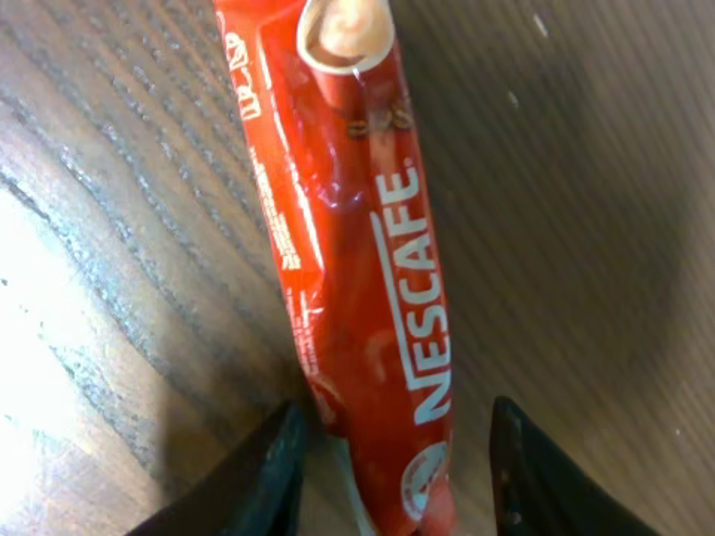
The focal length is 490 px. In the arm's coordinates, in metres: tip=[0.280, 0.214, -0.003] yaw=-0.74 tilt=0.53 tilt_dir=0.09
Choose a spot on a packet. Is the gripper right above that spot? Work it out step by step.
Packet: pixel (312, 52)
Where the gripper would land: (388, 443)
Gap right in the image ≈ -0.018 m
Gap up in the image ≈ 0.067 m
Image right, in the arm's axes = (cos(yaw), sin(yaw)) = (cos(-0.74), sin(-0.74)) = (0.738, -0.674)
Image up, in the arm's axes = (-sin(yaw), cos(yaw)) = (0.674, 0.738)
Move = gap right × image right + gap up × image up = -0.018 × (0.738, -0.674) + 0.067 × (0.674, 0.738) = (0.032, 0.062) m
Goal = tip + move = (0.280, 0.214) + (0.032, 0.062) = (0.312, 0.276) m
Distance to move = √(0.032² + 0.062²) = 0.070 m
Lined up (within 0.02 m)? 0.070 ≥ 0.02, so no
